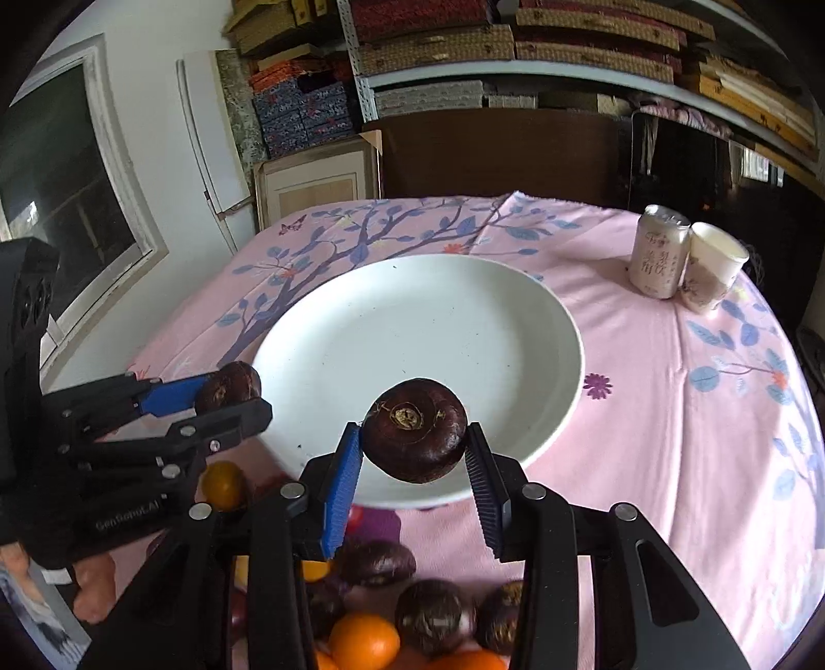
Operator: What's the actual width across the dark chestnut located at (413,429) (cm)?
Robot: 3.9 cm
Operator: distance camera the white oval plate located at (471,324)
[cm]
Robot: 27.7 cm
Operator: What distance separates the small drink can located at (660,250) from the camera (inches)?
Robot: 9.3 in
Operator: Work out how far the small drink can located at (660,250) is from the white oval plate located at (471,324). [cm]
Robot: 21.5 cm
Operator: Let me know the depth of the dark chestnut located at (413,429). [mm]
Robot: 115 mm
